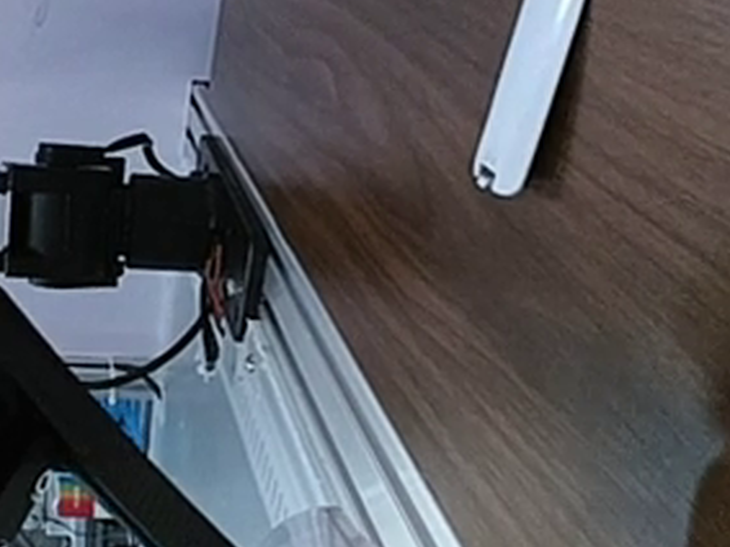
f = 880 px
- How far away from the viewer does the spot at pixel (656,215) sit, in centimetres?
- 18.4 centimetres
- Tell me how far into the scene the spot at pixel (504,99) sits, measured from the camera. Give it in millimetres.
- 234 millimetres
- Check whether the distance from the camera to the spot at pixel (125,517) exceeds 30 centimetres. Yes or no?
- no
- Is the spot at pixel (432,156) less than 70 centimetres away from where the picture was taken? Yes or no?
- yes
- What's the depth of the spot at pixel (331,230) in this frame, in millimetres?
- 388 millimetres
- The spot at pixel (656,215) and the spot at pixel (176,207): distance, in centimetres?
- 40.4 centimetres
